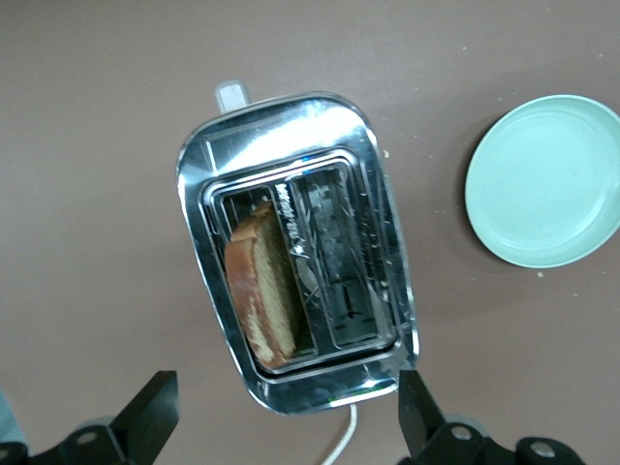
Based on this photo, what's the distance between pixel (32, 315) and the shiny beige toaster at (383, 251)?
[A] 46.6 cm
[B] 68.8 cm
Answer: A
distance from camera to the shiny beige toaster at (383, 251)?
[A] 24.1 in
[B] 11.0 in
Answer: B
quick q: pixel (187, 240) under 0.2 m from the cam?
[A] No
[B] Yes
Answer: A
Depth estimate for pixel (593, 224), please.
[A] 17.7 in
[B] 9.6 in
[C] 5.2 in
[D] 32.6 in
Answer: A
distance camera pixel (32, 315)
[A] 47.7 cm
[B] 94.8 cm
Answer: A
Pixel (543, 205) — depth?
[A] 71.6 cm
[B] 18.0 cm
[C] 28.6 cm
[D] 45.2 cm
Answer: D
